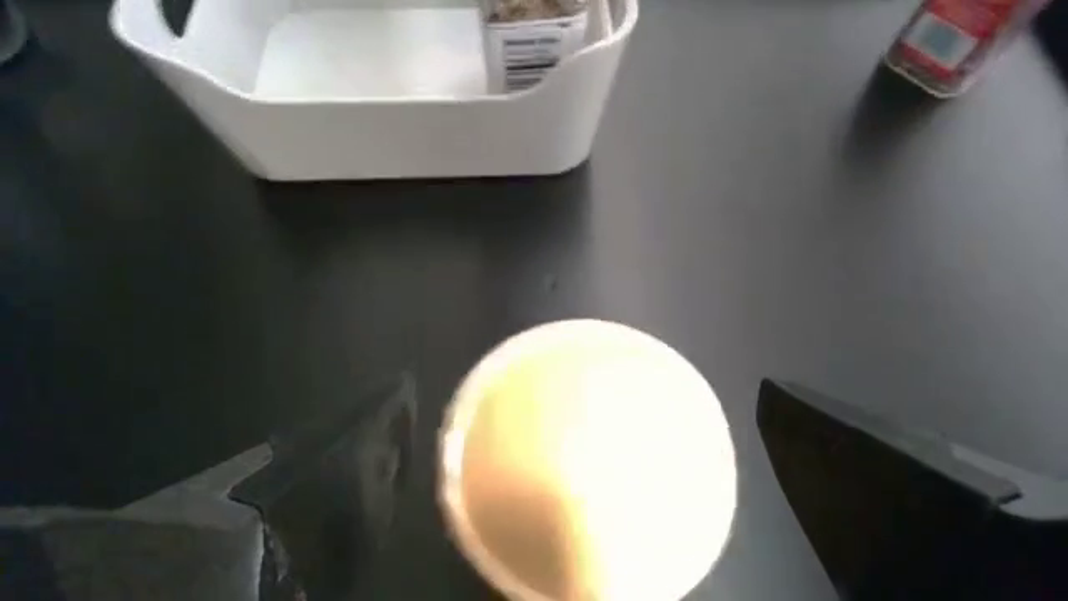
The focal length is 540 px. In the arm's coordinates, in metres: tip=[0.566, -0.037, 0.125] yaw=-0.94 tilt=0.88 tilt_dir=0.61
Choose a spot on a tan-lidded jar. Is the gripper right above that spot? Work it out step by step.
Tan-lidded jar: at (551, 434)
Where the gripper would land: (590, 399)
Offset right in the picture ≈ -0.008 m
Offset up in the picture ≈ -0.008 m
Picture right, in the arm's axes = (cos(yaw), sin(yaw)) = (cos(-0.94), sin(-0.94)) = (0.590, -0.808)
Picture up, in the arm's axes = (-sin(yaw), cos(yaw)) = (0.808, 0.590)
Move = offset right × picture right + offset up × picture up = -0.008 × (0.590, -0.808) + (-0.008) × (0.808, 0.590) = (-0.011, 0.002) m
Target = tip + move = (0.566, -0.037) + (-0.011, 0.002) = (0.555, -0.035) m
Length of the move = √((-0.011)² + 0.002²) = 0.011 m
Lined up (within 0.02 m)? 0.011 < 0.02, so yes
